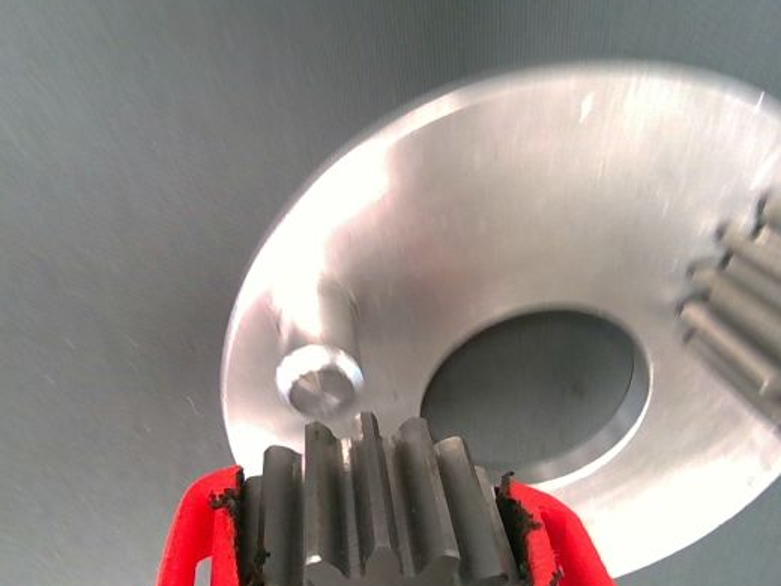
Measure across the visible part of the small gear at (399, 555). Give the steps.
True size ~ 3.3 cm
Edge pixels: (259, 578), (504, 539)
Apparent size = sqrt((504 - 259)**2 + (578 - 539)**2) = 248 px
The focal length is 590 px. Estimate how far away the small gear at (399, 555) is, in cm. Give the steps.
Depth = focal length * true size / apparent size = 590 * 3.3 / 248 = 7.9 cm
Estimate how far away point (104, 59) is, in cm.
9.9
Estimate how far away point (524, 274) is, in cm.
11.5
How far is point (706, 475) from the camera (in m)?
0.14
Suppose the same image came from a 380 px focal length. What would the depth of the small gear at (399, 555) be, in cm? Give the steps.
Depth = focal length * true size / apparent size = 380 * 3.3 / 248 = 5.1 cm
